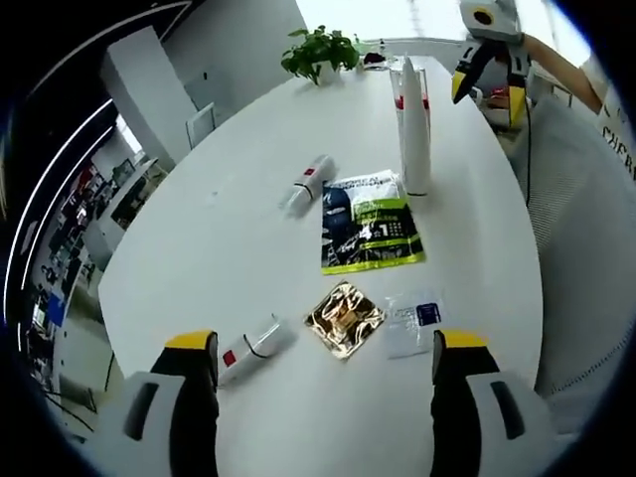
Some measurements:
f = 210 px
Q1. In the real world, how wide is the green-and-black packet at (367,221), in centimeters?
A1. 11.6

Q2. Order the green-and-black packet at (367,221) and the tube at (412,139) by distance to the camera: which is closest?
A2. tube

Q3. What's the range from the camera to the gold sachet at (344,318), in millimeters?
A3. 198

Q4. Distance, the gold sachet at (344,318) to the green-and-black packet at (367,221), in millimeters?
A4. 121

